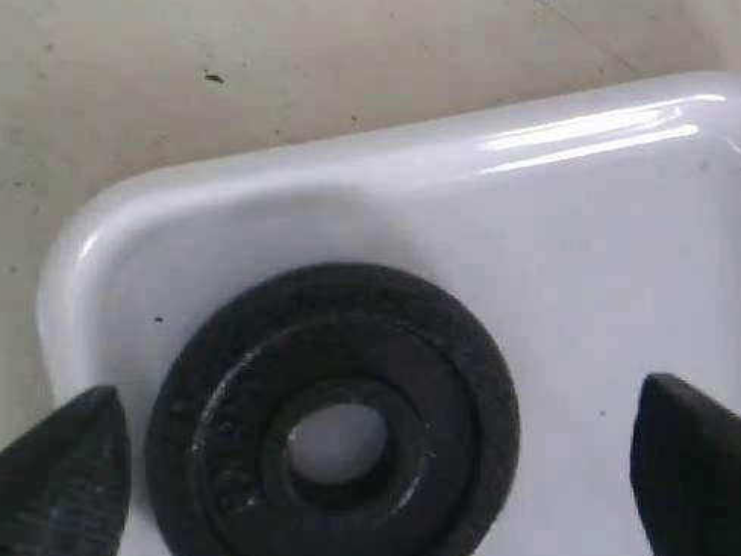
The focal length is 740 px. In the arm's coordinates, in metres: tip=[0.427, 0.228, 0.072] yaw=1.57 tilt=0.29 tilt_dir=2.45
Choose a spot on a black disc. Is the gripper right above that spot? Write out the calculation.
Black disc: at (288, 547)
Spot straight below the gripper: (333, 333)
Error right in the image ≈ -0.010 m
Error up in the image ≈ -0.052 m
Image right, in the arm's axes = (cos(yaw), sin(yaw)) = (cos(1.57), sin(1.57)) = (0.001, 1.000)
Image up, in the arm's axes = (-sin(yaw), cos(yaw)) = (-1.000, 0.001)
Move = error right × image right + error up × image up = -0.010 × (0.001, 1.000) + (-0.052) × (-1.000, 0.001) = (0.052, -0.010) m
Target = tip + move = (0.427, 0.228) + (0.052, -0.010) = (0.479, 0.218) m
Length of the move = √(0.052² + (-0.010)²) = 0.053 m
Lined up (within 0.02 m)? 0.053 ≥ 0.02, so no
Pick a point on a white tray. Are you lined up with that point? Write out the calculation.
White tray: at (622, 229)
Spot straight below the gripper: (333, 333)
Error right in the image ≈ 0.080 m
Error up in the image ≈ 0.023 m
Image right, in the arm's axes = (cos(yaw), sin(yaw)) = (cos(1.57), sin(1.57)) = (0.001, 1.000)
Image up, in the arm's axes = (-sin(yaw), cos(yaw)) = (-1.000, 0.001)
Move = error right × image right + error up × image up = 0.080 × (0.001, 1.000) + 0.023 × (-1.000, 0.001) = (-0.023, 0.080) m
Target = tip + move = (0.427, 0.228) + (-0.023, 0.080) = (0.404, 0.308) m
Length of the move = √((-0.023)² + 0.080²) = 0.083 m
Lined up (within 0.02 m)? 0.083 ≥ 0.02, so no
